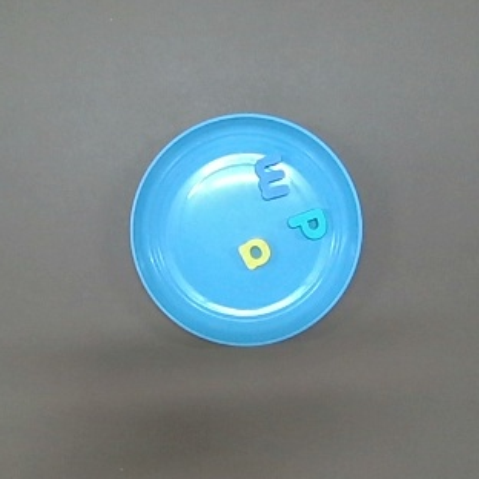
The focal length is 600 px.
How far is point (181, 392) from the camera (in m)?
0.55
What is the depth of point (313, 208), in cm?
52.0
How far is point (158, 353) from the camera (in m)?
0.55
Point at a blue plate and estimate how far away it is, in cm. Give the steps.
Location: (247, 214)
Edges: (131, 229), (361, 229)
Size in the image = 361 - 131 = 230 px
Physical size ~ 19.6 cm
Depth = focal length * physical size / size in the image = 600 * 19.6 / 230 = 51.1 cm
